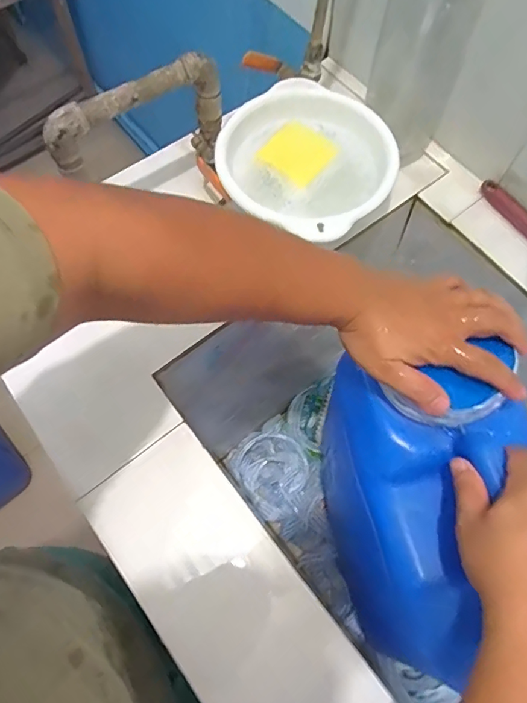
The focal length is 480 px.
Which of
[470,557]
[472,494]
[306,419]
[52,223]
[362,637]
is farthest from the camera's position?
[306,419]

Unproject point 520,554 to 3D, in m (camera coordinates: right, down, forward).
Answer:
(0.162, 0.128, 0.302)

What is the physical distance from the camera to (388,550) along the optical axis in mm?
447

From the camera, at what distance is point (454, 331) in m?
0.405

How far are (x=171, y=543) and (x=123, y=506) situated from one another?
60 mm

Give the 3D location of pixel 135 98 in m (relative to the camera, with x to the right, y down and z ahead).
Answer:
(-0.124, -0.245, 0.464)

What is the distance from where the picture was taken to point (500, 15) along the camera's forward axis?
56.3 cm

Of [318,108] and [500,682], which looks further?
[318,108]

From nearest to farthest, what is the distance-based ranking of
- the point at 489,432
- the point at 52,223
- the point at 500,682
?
the point at 52,223 → the point at 500,682 → the point at 489,432

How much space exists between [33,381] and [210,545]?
255 millimetres

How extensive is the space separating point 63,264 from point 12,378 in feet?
1.042

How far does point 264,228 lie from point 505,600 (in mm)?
281

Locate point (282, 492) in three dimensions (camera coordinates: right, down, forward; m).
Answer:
(0.033, 0.247, 0.841)

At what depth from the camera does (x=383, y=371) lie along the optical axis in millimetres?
391

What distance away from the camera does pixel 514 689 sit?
26.6 centimetres

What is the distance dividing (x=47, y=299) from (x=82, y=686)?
10.67 inches

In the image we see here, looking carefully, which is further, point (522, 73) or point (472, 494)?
point (522, 73)

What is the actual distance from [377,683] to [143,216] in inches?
16.70

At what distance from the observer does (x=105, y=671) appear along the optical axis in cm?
34.8

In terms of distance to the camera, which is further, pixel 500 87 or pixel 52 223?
pixel 500 87

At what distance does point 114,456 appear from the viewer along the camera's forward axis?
48.8cm

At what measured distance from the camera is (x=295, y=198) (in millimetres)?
556

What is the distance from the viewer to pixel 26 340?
222 mm
